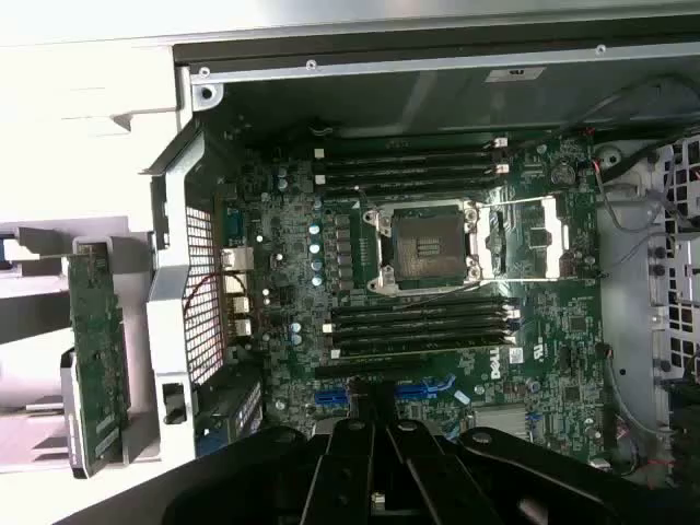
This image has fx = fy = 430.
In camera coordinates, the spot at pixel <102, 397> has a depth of 313 millimeters.
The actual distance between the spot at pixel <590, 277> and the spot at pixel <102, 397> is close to 392 millimeters.
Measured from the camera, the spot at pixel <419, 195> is 350 millimeters away.
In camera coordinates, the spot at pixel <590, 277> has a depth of 353 millimeters.
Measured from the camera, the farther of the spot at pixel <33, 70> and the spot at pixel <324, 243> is the spot at pixel <324, 243>.
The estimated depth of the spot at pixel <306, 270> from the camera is 350 millimeters.
